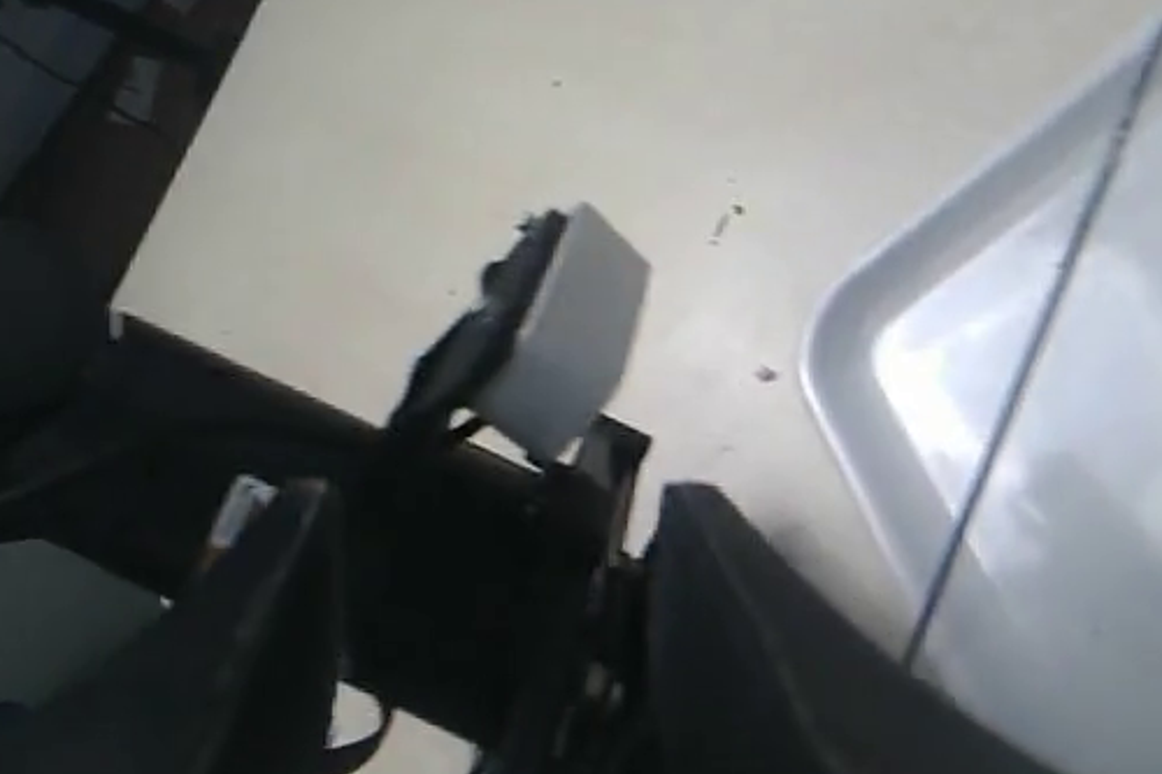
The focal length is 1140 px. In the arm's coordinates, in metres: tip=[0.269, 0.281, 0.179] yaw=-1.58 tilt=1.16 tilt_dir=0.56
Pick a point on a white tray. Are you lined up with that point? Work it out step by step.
White tray: pixel (1095, 621)
Going straight down, the gripper lands: right of the picture
Error right in the picture ≈ -0.026 m
Error up in the picture ≈ 0.030 m
Picture right, in the arm's axes = (cos(yaw), sin(yaw)) = (cos(-1.58), sin(-1.58)) = (-0.009, -1.000)
Picture up, in the arm's axes = (-sin(yaw), cos(yaw)) = (1.000, -0.009)
Move = error right * picture right + error up * picture up = -0.026 * (-0.009, -1.000) + 0.030 * (1.000, -0.009) = (0.030, 0.026) m
Goal = tip + move = (0.269, 0.281) + (0.030, 0.026) = (0.299, 0.307) m
Distance to move = sqrt(0.030^2 + 0.026^2) = 0.040 m
Lined up (within 0.02 m)? 0.040 >= 0.02, so no
